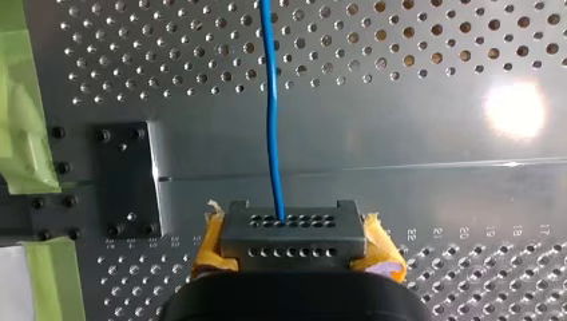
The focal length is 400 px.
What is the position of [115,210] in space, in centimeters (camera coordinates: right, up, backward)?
(-14.6, -3.3, -34.8)

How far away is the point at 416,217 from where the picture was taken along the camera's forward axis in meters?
0.323

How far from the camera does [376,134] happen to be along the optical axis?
0.315 metres

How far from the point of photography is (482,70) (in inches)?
11.80

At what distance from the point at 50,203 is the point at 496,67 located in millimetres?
383

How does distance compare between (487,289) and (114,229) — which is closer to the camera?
(487,289)

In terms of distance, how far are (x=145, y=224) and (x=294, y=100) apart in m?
0.165

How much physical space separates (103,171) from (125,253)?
0.246 ft

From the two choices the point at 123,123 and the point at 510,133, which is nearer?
the point at 510,133

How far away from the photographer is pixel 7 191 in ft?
1.194

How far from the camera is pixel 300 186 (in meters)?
0.330

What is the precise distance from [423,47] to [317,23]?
0.081m

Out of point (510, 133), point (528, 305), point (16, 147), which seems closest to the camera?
point (510, 133)

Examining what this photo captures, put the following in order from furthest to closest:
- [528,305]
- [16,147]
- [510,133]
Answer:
[16,147] → [528,305] → [510,133]

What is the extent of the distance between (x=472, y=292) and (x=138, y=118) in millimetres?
309

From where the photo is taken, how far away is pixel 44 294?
37.5 centimetres

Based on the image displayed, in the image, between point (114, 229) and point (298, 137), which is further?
point (114, 229)

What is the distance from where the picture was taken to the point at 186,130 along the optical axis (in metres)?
0.332

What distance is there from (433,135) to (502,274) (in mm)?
126

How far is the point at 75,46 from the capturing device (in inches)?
12.98

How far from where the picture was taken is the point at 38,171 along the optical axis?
13.80 inches

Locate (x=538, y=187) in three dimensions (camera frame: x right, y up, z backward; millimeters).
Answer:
(192, -12, -308)

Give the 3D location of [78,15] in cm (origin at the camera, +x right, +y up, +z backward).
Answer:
(-16.6, 12.6, -32.5)
